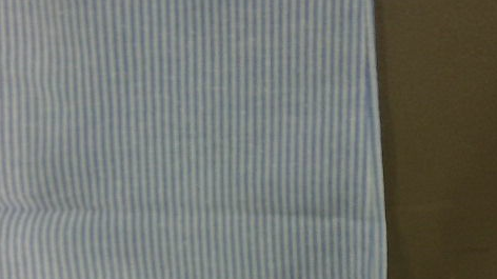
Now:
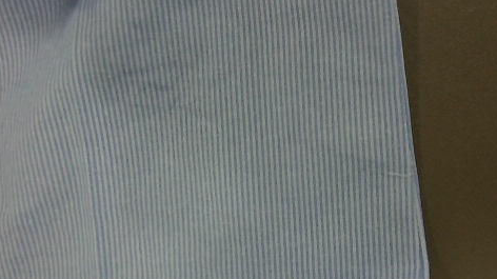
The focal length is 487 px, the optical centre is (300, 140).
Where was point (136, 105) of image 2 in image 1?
out of view
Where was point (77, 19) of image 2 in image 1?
out of view
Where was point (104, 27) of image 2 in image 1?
out of view
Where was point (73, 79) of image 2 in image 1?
out of view
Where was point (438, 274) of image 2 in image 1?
[390, 106]
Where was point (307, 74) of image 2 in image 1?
out of view
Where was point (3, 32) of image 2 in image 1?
out of view
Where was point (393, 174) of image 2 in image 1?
out of view
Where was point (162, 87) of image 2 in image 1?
out of view
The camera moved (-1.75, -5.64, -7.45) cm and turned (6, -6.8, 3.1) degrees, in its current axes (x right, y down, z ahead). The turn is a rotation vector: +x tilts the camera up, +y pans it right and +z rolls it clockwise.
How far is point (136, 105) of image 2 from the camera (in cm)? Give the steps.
Same point in image 1: out of view, so can't triangulate
Depth ≈ 22.5 cm
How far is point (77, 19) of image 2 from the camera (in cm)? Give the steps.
Same point in image 1: out of view, so can't triangulate
Depth ≈ 23.0 cm
